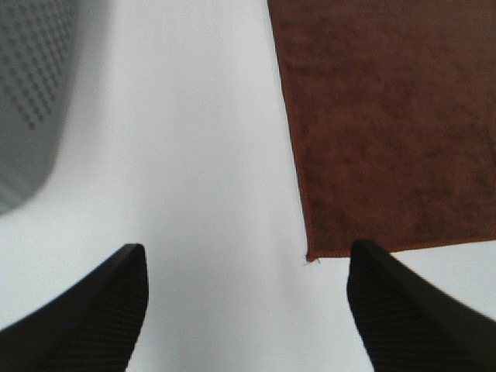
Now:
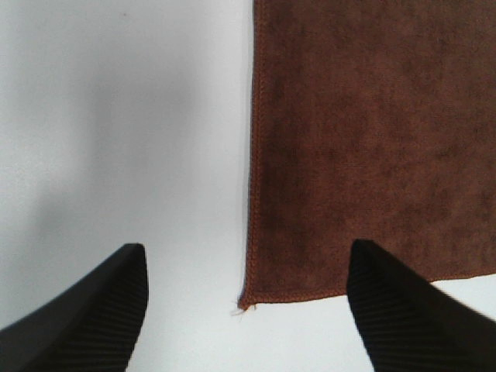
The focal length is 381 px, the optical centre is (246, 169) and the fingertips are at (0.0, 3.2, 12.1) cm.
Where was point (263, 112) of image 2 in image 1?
[298, 142]
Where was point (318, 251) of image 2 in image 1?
[355, 222]
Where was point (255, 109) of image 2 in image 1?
[293, 142]
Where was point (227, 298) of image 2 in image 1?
[298, 255]
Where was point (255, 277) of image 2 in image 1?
[314, 239]
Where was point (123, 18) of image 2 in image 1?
[217, 110]
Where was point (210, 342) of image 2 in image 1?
[292, 284]
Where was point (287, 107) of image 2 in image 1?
[312, 138]
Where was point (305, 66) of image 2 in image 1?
[318, 116]
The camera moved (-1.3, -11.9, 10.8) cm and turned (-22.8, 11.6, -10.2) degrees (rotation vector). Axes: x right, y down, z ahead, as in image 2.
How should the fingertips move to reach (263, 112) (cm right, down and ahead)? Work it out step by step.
In image 1: (298, 142)
Lens distortion: small
Corrected for the turn = (298, 142) rotated by (22.8, -11.6, 10.2) degrees = (240, -19)
Parallax in y = -19 - 112 = -131 px
Pixels from centre = -19 - 169 = -188 px
Depth = (focal length * move down - pixels from centre * move ahead) / parallax = (381 * (-11.9) - (-188) * 10.8) / (-131) = (-4533.9 - (-2030.4)) / (-131) = -2503.5 / (-131) = 19.1 cm
Right of the camera = (x - centre x) * depth / focal length = (263 - 246) * 19.1 / 381 = 0.9 cm
Down from the camera = (y - centre y) * depth / focal length = (112 - 169) * 19.1 / 381 = -2.9 cm
From the fingertips = (right, down, depth) - fingertips = (0.9, -2.9, 19.1) - (0.0, 3.2, 12.1) = (0.9, -6.1, 7.0) cm
Between the fingers? no
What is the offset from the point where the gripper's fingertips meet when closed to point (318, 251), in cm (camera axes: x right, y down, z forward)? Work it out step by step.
In image 1: (355, 222)
Lens distortion: small
Corrected for the turn = (355, 222) rotated by (22.8, -11.6, 10.2) degrees = (278, 80)
Parallax in y = 80 - 251 = -171 px
Pixels from centre = 80 - 169 = -89 px
Depth = (focal length * move down - pixels from centre * move ahead) / parallax = (381 * (-11.9) - (-89) * 10.8) / (-171) = (-4533.9 - (-961.2)) / (-171) = -3572.7 / (-171) = 20.9 cm
Right of the camera = (x - centre x) * depth / focal length = (318 - 246) * 20.9 / 381 = 3.9 cm
Down from the camera = (y - centre y) * depth / focal length = (251 - 169) * 20.9 / 381 = 4.5 cm
From the fingertips = (right, down, depth) - fingertips = (3.9, 4.5, 20.9) - (0.0, 3.2, 12.1) = (3.9, 1.3, 8.8) cm
Between the fingers? no
